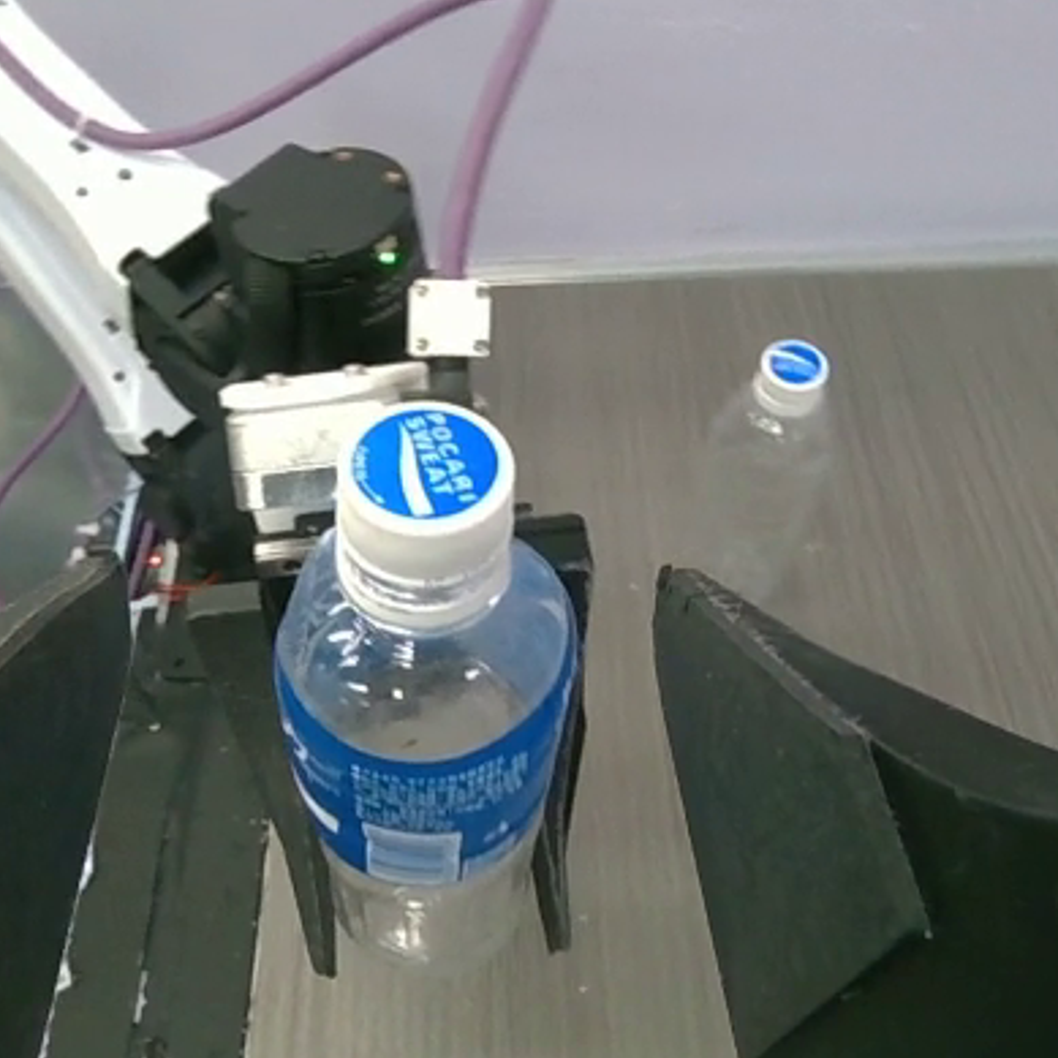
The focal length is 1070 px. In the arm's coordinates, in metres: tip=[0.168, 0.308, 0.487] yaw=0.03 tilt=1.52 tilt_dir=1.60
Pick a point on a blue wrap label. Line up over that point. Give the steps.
Blue wrap label: at (406, 820)
Where the gripper would land: (412, 754)
Error right in the image ~ -0.002 m
Error up in the image ~ -0.005 m
Image right, in the arm's axes = (cos(yaw), sin(yaw)) = (cos(0.03), sin(0.03)) = (1.000, 0.030)
Image up, in the arm's axes = (-sin(yaw), cos(yaw)) = (-0.030, 1.000)
Move = error right * image right + error up * image up = -0.002 * (1.000, 0.030) + (-0.005) * (-0.030, 1.000) = (-0.002, -0.005) m
New position = tip + move = (0.168, 0.308) + (-0.002, -0.005) = (0.166, 0.303) m
Distance to move = sqrt((-0.002)**2 + (-0.005)**2) = 0.005 m
Lined up already (within 0.02 m)? 0.005 < 0.02, so yes
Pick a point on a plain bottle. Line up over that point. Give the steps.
Plain bottle: at (431, 635)
Where the gripper would land: (412, 754)
Error right in the image ~ 0.004 m
Error up in the image ~ 0.013 m
Image right, in the arm's axes = (cos(yaw), sin(yaw)) = (cos(0.03), sin(0.03)) = (1.000, 0.030)
Image up, in the arm's axes = (-sin(yaw), cos(yaw)) = (-0.030, 1.000)
Move = error right * image right + error up * image up = 0.004 * (1.000, 0.030) + 0.013 * (-0.030, 1.000) = (0.004, 0.013) m
New position = tip + move = (0.168, 0.308) + (0.004, 0.013) = (0.172, 0.321) m
Distance to move = sqrt(0.004**2 + 0.013**2) = 0.014 m
Lined up already (within 0.02 m)? 0.014 < 0.02, so yes
